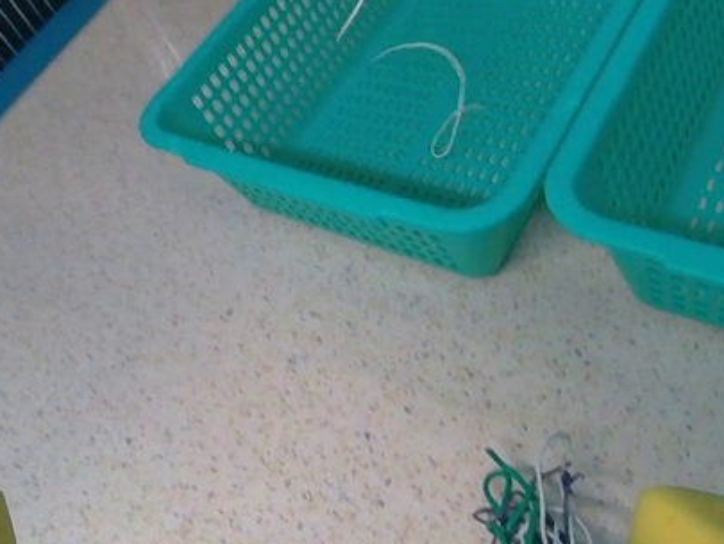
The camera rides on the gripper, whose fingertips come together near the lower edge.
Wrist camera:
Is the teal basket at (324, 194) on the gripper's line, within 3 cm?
no
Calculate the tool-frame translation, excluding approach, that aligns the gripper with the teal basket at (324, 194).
0.2 in right / 2.2 in down
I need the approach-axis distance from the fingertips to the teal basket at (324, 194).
10.8 in
